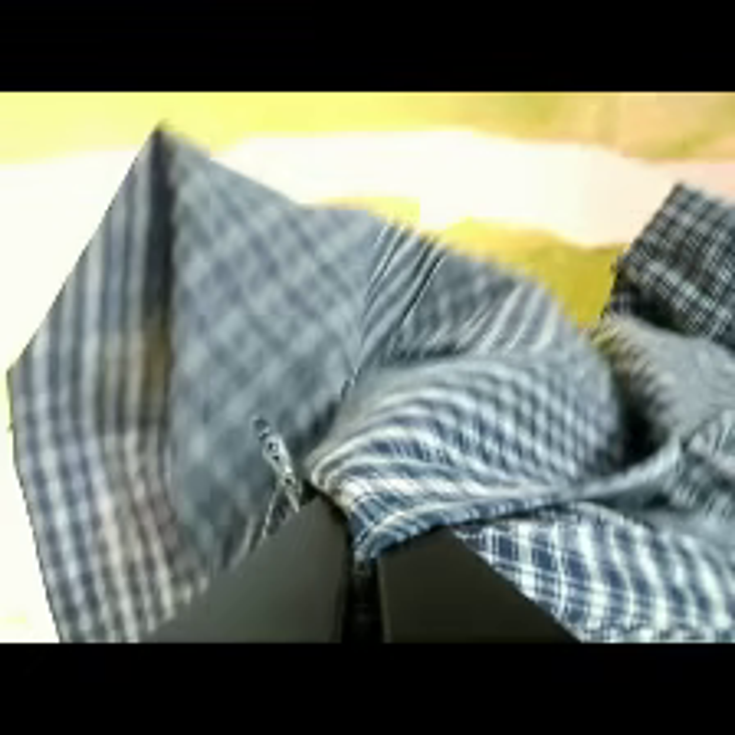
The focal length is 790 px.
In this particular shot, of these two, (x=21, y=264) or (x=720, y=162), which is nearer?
(x=21, y=264)

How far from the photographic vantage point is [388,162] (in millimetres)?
432

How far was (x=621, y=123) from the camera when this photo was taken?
0.507 metres

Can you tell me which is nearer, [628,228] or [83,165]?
[83,165]

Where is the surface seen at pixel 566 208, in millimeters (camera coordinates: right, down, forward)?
(139, -108, 493)

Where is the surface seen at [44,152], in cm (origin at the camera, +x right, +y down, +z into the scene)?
(-13.3, -10.2, 35.1)

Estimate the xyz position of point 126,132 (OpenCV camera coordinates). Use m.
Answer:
(-0.101, -0.115, 0.366)

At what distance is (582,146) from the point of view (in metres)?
0.494

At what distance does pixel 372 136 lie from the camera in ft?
1.396

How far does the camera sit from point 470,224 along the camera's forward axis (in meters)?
0.462

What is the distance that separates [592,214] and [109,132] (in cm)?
30.1

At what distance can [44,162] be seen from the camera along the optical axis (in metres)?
0.352

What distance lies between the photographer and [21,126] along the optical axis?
0.346 meters

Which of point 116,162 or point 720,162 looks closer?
point 116,162

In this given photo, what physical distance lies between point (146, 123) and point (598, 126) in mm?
288

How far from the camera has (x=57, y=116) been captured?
0.352 m

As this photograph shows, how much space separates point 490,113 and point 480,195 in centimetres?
4.8

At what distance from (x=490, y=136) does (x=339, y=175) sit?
0.103 metres

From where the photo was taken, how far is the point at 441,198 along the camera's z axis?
0.451 metres

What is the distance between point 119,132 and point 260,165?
7.1 centimetres

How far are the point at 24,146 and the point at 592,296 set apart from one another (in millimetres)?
345
